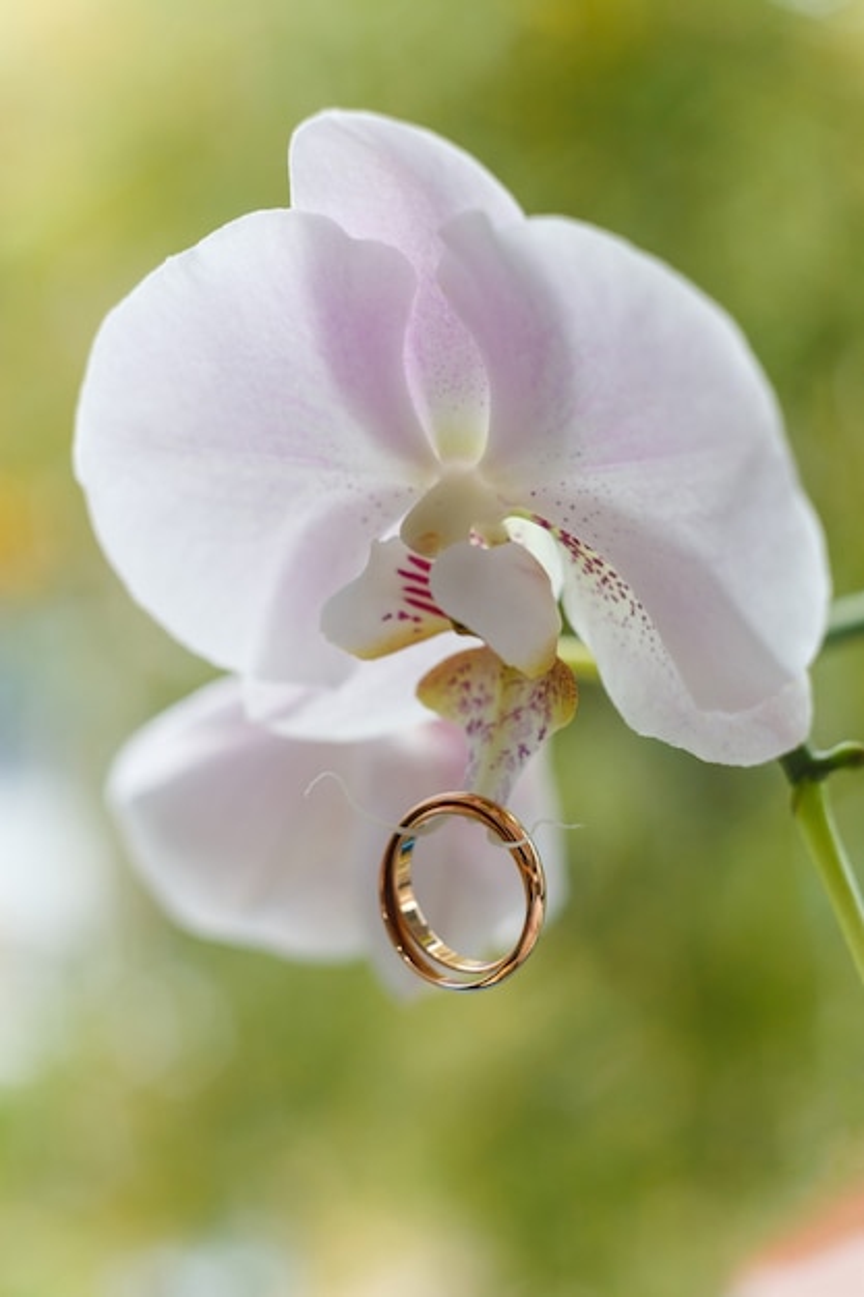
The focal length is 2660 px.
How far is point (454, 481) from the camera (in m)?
0.296
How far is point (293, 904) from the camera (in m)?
0.368
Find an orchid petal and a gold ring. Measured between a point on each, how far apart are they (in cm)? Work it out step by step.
Orchid petal: pixel (649, 479), depth ≈ 27.6 cm
Gold ring: pixel (413, 916), depth ≈ 30.0 cm
Difference in the image plane ≈ 5.4 cm
Depth difference = 30.0 − 27.6 = 2.4 cm
Total distance = √(difference in the image plane² + depth difference²) = √(5.4² + 2.4²) = 5.9 cm
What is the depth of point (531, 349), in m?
0.273
